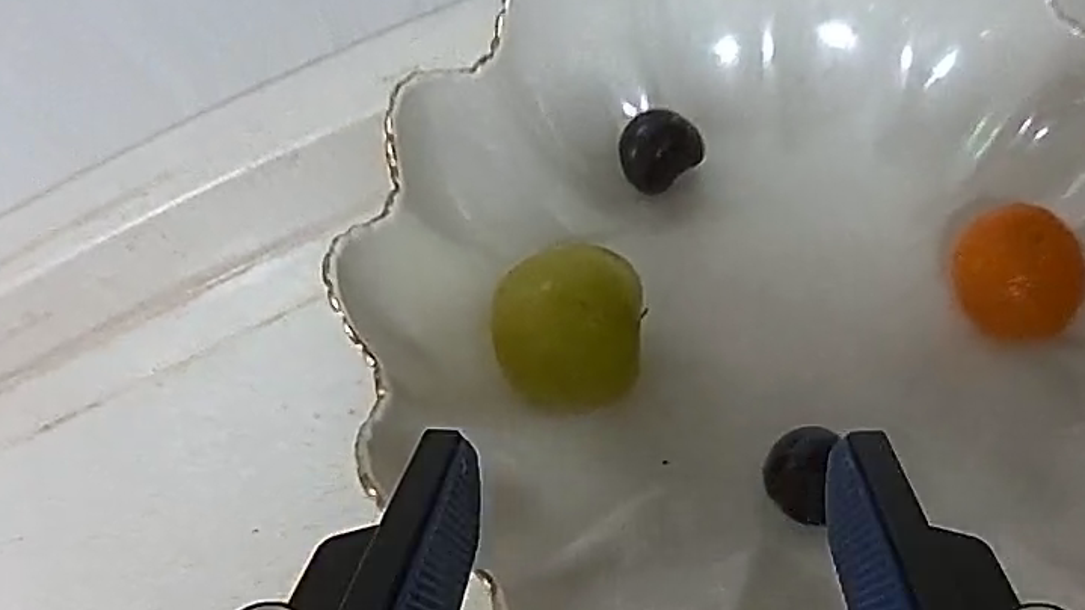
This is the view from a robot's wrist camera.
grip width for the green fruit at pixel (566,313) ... 4 cm
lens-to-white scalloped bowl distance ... 34 cm
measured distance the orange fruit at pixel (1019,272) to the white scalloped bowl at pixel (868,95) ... 10 cm
